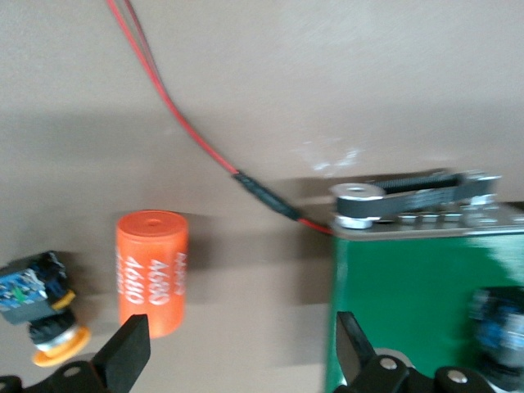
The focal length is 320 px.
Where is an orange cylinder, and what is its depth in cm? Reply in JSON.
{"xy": [151, 237], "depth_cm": 20.3}
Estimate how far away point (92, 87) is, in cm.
20.5
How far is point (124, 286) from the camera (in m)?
0.215
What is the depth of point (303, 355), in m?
0.303
